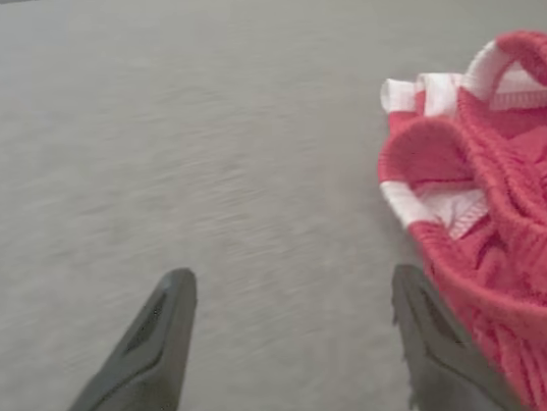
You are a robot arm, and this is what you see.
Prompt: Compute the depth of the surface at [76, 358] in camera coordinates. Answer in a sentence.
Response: The camera is 12.8 cm from the surface at [76, 358].

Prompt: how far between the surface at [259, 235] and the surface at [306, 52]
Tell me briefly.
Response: Just about 13.1 cm.

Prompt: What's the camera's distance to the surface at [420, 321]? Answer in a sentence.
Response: The depth is 8.7 cm.

